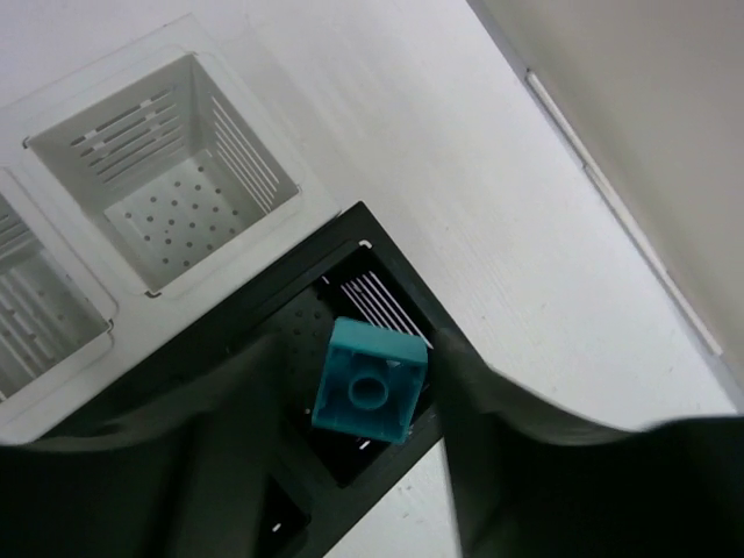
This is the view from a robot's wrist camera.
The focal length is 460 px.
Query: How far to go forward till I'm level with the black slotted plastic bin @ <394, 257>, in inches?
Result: Still 2.4 in.
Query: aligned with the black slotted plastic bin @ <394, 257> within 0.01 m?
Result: no
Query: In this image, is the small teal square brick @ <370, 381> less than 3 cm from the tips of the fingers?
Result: yes
